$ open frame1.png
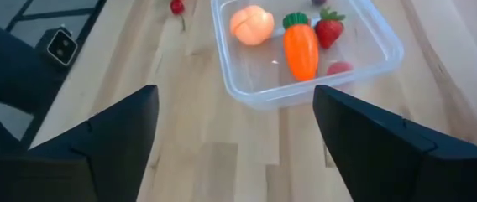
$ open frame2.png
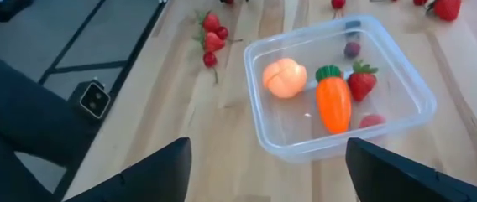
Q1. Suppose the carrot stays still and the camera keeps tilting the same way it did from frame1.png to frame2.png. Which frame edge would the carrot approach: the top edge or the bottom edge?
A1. the bottom edge

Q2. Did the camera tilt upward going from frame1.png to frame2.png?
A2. yes

